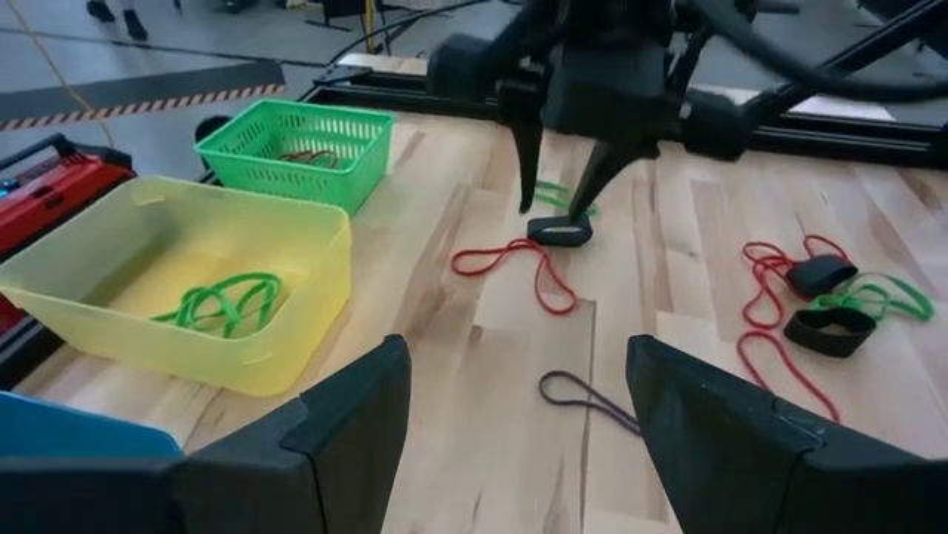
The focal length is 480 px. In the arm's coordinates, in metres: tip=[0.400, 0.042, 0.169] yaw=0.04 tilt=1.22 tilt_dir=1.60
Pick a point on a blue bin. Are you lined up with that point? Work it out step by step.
Blue bin: pixel (54, 430)
Spot straight below the gripper: below the image
Offset right in the image ≈ -0.216 m
Offset up in the image ≈ 0.058 m
Image right, in the arm's axes = (cos(yaw), sin(yaw)) = (cos(0.04), sin(0.04)) = (0.999, 0.040)
Image up, in the arm's axes = (-sin(yaw), cos(yaw)) = (-0.040, 0.999)
Move = offset right × image right + offset up × image up = -0.216 × (0.999, 0.040) + 0.058 × (-0.040, 0.999) = (-0.218, 0.049) m
New position = tip + move = (0.400, 0.042) + (-0.218, 0.049) = (0.182, 0.091) m
Distance to move = √((-0.218)² + 0.049²) = 0.223 m
Lined up (within 0.02 m)? 0.223 ≥ 0.02, so no
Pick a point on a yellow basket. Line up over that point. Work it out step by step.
Yellow basket: pixel (172, 235)
Spot straight below the gripper: below the image
Offset right in the image ≈ -0.257 m
Offset up in the image ≈ 0.245 m
Image right, in the arm's axes = (cos(yaw), sin(yaw)) = (cos(0.04), sin(0.04)) = (0.999, 0.040)
Image up, in the arm's axes = (-sin(yaw), cos(yaw)) = (-0.040, 0.999)
Move = offset right × image right + offset up × image up = -0.257 × (0.999, 0.040) + 0.245 × (-0.040, 0.999) = (-0.267, 0.234) m
New position = tip + move = (0.400, 0.042) + (-0.267, 0.234) = (0.133, 0.276) m
Distance to move = √((-0.267)² + 0.234²) = 0.355 m
Lined up to begin with (within 0.02 m)? 0.355 ≥ 0.02, so no
